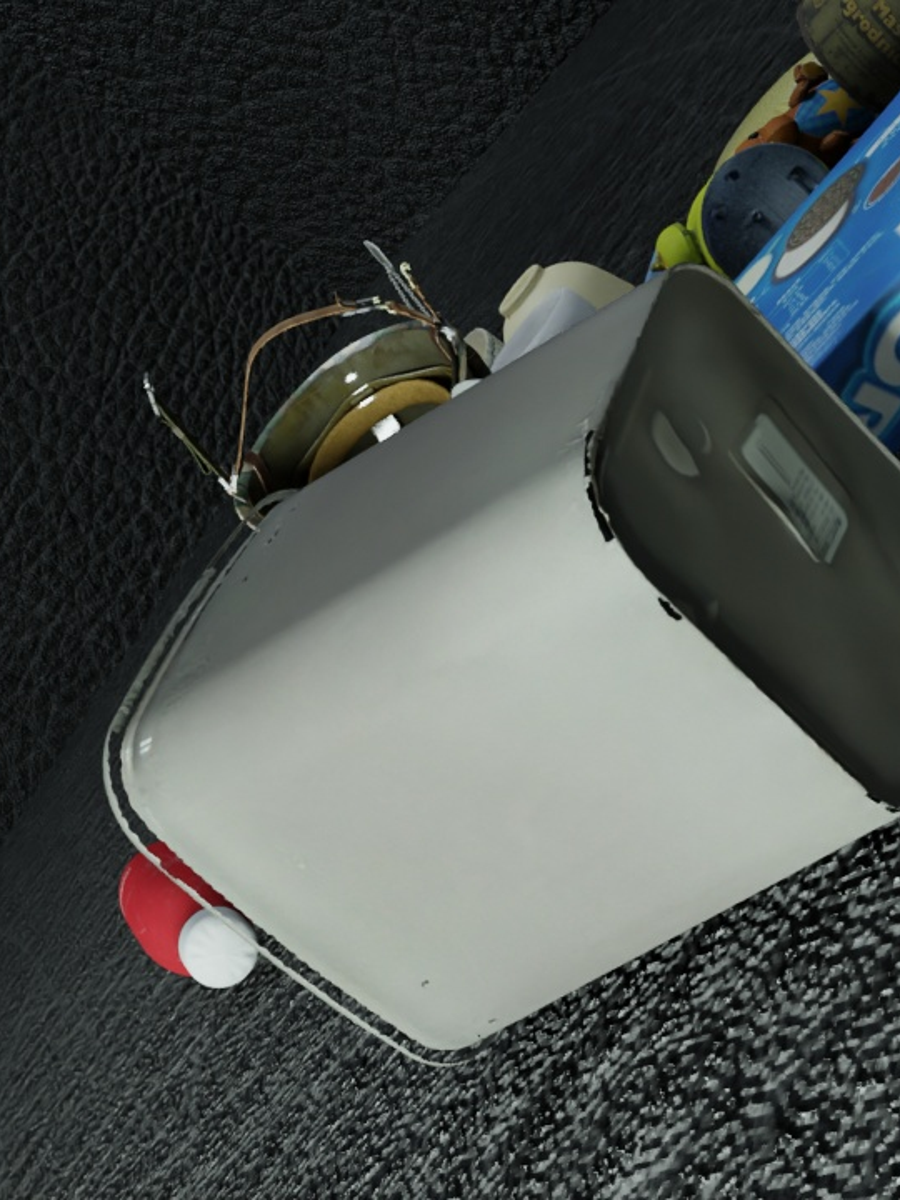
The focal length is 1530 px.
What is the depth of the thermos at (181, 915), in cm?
98.5
